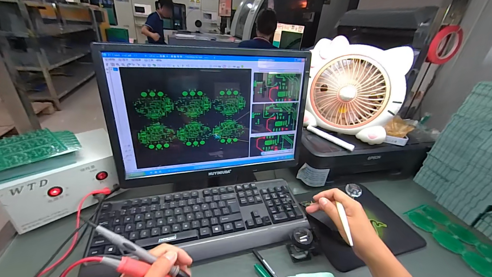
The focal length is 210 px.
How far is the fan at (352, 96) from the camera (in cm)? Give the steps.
Endpoints: (377, 47), (362, 141)
Actual size ≈ 26.8 cm
Size in pixels = √((377 - 362)² + (141 - 47)²) = 95 px
Distance = focal length × actual size / size in pixels = 210 × 26.8 / 95 = 59.2 cm
